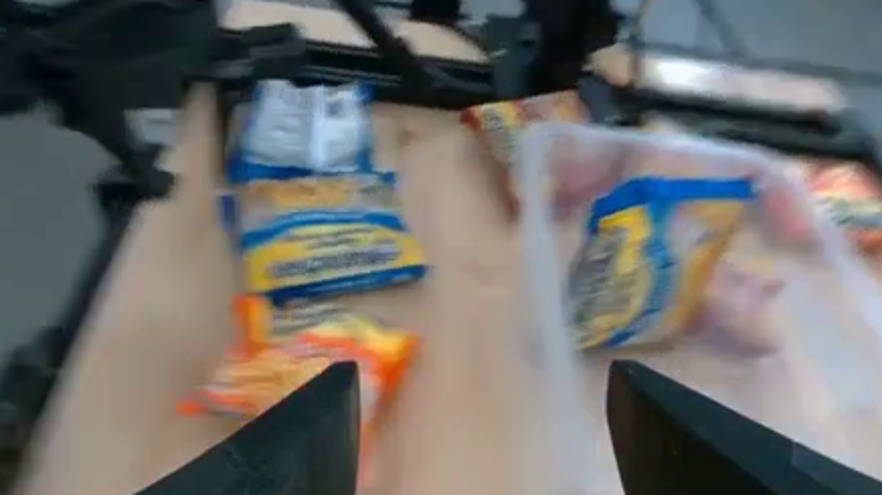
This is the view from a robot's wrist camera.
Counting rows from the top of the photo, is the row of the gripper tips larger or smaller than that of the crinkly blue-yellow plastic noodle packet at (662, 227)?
larger
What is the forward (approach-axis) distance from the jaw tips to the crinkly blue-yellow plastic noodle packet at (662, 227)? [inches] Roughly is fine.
12 inches
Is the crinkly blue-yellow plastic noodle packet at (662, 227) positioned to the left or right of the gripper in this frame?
right
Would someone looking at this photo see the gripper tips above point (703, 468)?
yes
